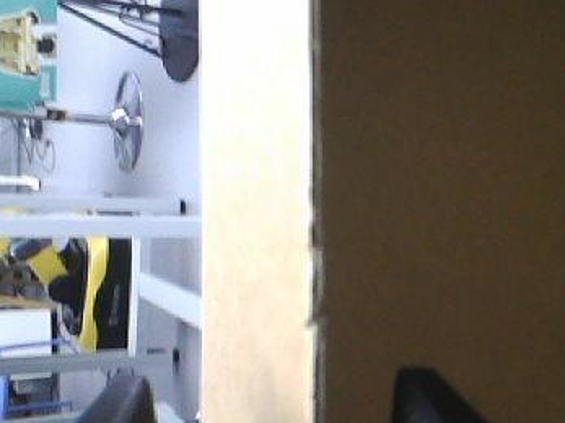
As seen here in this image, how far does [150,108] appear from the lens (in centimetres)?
335.5

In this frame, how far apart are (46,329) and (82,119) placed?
136.2 cm

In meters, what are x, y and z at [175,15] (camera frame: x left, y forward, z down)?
(0.398, 2.987, -0.728)

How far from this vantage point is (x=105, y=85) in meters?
3.880

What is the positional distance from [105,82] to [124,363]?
145.4 centimetres

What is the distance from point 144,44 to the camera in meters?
3.161

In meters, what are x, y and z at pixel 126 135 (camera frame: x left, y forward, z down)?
(0.701, 3.601, -0.340)

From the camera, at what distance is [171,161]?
10.273 ft

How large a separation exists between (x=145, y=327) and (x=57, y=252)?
2.143ft

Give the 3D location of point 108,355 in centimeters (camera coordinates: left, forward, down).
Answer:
(67.9, 312.3, 56.2)

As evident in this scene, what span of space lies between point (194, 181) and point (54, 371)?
904 millimetres

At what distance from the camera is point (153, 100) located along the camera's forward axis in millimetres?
3314

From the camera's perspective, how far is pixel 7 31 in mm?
2484

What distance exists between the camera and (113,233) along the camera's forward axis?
1929 mm

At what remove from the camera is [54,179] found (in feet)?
16.127

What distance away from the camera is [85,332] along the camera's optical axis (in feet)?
11.185
